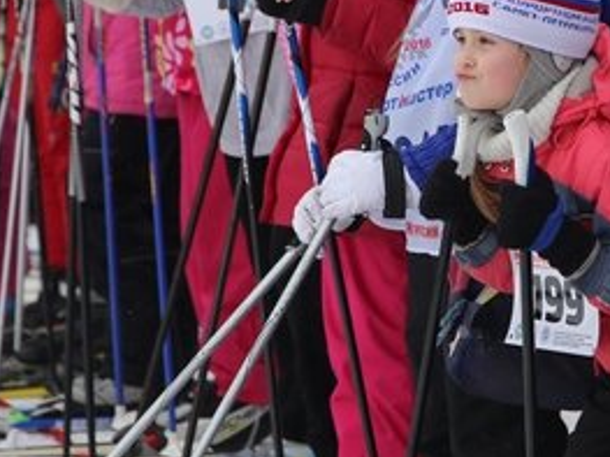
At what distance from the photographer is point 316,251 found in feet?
29.8

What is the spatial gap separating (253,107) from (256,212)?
0.33 metres

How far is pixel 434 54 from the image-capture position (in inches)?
364

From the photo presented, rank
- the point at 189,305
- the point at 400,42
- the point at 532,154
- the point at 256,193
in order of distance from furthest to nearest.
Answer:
the point at 189,305 > the point at 256,193 > the point at 400,42 > the point at 532,154

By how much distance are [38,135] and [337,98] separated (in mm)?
5052

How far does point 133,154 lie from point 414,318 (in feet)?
14.6

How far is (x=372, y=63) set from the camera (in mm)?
10419

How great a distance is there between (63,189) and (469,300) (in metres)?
6.91

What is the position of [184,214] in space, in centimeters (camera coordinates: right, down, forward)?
(-32, -4, 1242)

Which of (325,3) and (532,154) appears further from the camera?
(325,3)

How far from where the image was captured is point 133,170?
45.9 ft

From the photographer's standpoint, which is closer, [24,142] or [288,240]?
[288,240]

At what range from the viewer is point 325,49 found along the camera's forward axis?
1055cm

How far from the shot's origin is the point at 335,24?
995cm

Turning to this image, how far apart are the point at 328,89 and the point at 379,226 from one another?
1.74 feet

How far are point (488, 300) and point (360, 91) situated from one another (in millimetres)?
1725

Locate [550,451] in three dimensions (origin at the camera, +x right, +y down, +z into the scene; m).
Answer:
(0.50, 0.45, 9.39)

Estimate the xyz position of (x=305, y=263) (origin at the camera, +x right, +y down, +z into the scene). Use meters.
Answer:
(0.00, 0.07, 8.98)

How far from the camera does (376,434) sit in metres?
10.2

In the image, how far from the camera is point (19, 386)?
1525 centimetres

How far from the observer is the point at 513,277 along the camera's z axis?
8596 mm

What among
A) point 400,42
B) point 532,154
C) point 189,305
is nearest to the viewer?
point 532,154

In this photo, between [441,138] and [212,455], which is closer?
[441,138]
